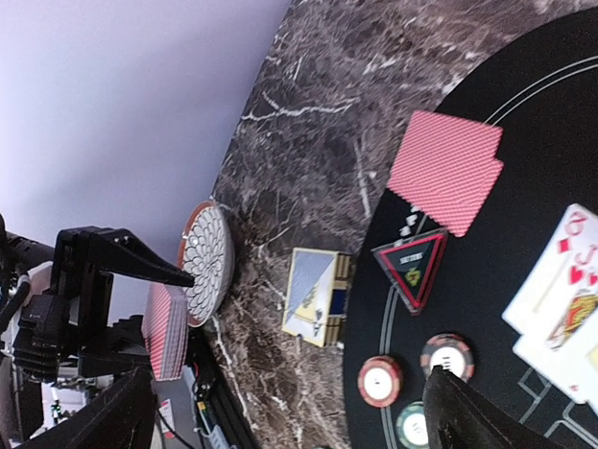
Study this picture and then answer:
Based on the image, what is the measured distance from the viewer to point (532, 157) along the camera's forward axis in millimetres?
185

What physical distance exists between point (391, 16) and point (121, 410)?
0.40 m

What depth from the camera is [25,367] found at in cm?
11.0

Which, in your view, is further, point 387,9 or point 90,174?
point 90,174

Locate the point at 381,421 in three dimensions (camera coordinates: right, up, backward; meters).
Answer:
(0.071, -0.166, -0.238)

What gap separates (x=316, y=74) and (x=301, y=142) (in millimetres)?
98

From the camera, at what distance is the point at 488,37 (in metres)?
0.22

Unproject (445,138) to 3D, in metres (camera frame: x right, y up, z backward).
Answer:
(0.119, 0.070, -0.243)

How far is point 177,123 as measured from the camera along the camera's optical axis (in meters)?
0.56

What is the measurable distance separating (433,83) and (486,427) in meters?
0.28

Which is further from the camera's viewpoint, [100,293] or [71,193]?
[71,193]

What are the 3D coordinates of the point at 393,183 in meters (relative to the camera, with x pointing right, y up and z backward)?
(0.083, 0.036, -0.280)

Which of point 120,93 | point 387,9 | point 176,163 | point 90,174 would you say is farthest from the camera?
point 176,163

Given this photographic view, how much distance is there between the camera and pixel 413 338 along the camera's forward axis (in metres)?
0.24

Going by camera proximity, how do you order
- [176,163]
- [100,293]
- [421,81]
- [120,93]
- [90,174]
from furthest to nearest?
[176,163], [90,174], [120,93], [421,81], [100,293]

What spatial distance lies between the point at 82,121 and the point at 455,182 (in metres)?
0.56

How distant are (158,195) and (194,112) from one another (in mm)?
173

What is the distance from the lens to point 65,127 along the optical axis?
45.2 cm

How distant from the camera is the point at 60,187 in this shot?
1.607 ft

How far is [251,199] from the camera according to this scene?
0.48 metres

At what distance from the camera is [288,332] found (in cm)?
32.9

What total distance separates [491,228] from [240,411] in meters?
0.39
